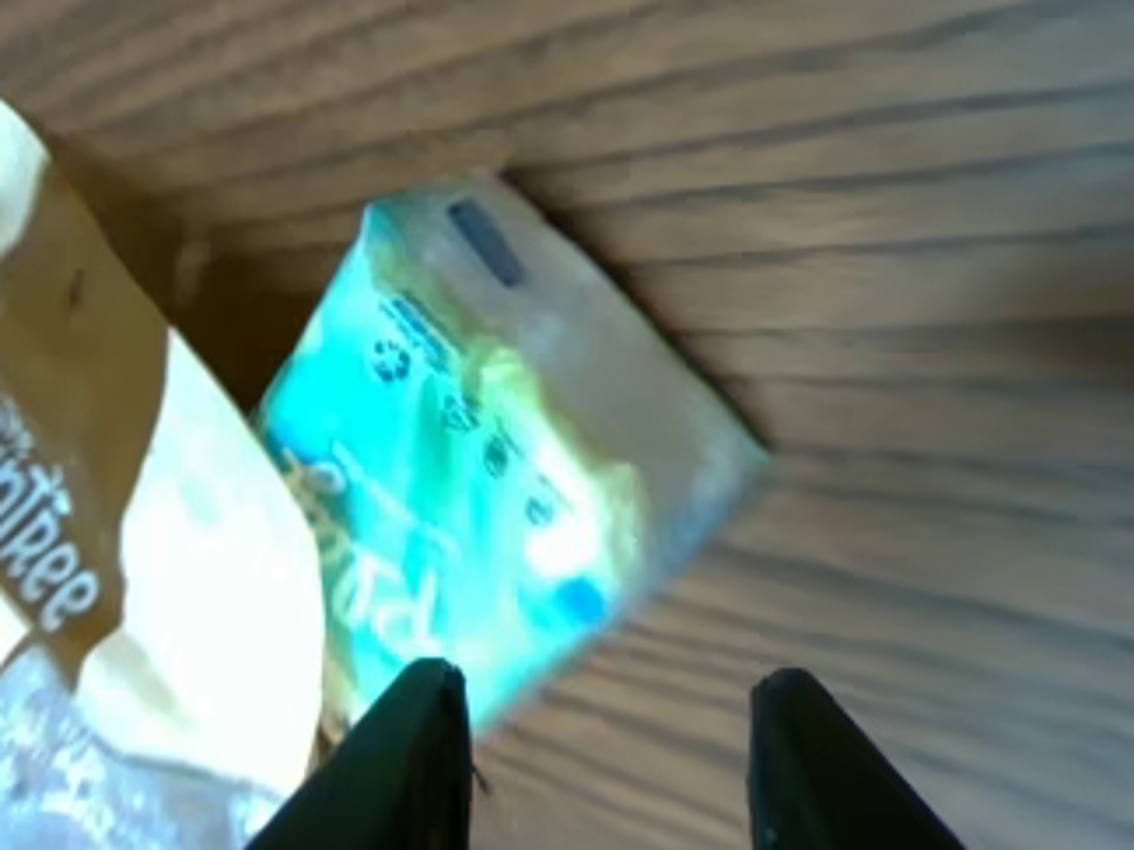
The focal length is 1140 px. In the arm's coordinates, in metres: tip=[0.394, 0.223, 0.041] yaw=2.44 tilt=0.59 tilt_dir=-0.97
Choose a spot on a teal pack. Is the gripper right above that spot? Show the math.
Teal pack: pixel (509, 449)
Where the gripper would land: (838, 513)
Offset right in the picture: about -0.026 m
Offset up in the picture: about 0.012 m
Picture right, in the arm's axes = (cos(yaw), sin(yaw)) = (cos(2.44), sin(2.44)) = (-0.764, 0.645)
Picture up, in the arm's axes = (-sin(yaw), cos(yaw)) = (-0.645, -0.764)
Move = offset right * picture right + offset up * picture up = -0.026 * (-0.764, 0.645) + 0.012 * (-0.645, -0.764) = (0.012, -0.026) m
New position = tip + move = (0.394, 0.223) + (0.012, -0.026) = (0.406, 0.197) m
Length of the move = sqrt(0.012^2 + (-0.026)^2) = 0.029 m
Lined up (within 0.02 m)? 0.029 >= 0.02, so no
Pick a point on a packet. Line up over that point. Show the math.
Packet: pixel (113, 561)
Where the gripper would land: (838, 513)
Offset right in the picture: about -0.094 m
Offset up in the picture: about -0.020 m
Picture right, in the arm's axes = (cos(yaw), sin(yaw)) = (cos(2.44), sin(2.44)) = (-0.764, 0.645)
Picture up, in the arm's axes = (-sin(yaw), cos(yaw)) = (-0.645, -0.764)
Move = offset right * picture right + offset up * picture up = -0.094 * (-0.764, 0.645) + (-0.020) * (-0.645, -0.764) = (0.085, -0.045) m
New position = tip + move = (0.394, 0.223) + (0.085, -0.045) = (0.479, 0.178) m
Length of the move = sqrt(0.085^2 + (-0.045)^2) = 0.096 m
Lined up before the move (within 0.02 m)? 0.096 >= 0.02, so no
